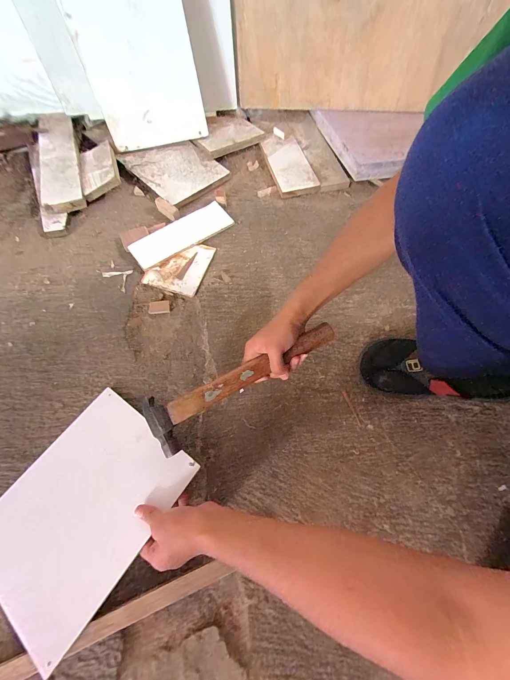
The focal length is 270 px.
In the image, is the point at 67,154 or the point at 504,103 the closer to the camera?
the point at 504,103

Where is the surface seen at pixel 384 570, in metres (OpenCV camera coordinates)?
(0.106, 0.188, 0.221)

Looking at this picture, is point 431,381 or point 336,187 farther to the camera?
point 336,187

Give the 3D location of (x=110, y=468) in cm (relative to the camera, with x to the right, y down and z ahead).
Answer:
(-22.3, 19.8, 42.0)

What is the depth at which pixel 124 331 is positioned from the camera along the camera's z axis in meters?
0.533

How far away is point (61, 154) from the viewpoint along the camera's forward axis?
0.714m

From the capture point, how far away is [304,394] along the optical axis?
1.592 feet

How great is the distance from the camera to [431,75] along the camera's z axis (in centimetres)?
69.8

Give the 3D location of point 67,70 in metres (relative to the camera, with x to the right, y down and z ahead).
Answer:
(-0.477, -0.684, 0.691)

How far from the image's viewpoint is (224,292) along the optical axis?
1.883 feet

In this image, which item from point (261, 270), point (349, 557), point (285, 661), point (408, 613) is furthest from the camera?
point (261, 270)

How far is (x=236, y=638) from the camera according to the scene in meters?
0.351

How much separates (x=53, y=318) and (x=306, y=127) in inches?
32.63

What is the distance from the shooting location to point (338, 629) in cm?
21.6

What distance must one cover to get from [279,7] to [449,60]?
0.438 m

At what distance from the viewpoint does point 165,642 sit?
34.7 cm

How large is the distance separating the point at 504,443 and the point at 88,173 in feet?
3.432

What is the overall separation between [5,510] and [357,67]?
3.894 feet

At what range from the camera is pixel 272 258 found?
612 mm

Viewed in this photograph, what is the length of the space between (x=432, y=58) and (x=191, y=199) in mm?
701

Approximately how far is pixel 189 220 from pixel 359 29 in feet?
2.085

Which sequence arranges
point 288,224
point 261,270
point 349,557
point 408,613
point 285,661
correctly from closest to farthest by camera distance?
point 408,613 < point 349,557 < point 285,661 < point 261,270 < point 288,224

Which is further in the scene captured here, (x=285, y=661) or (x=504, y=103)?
(x=285, y=661)
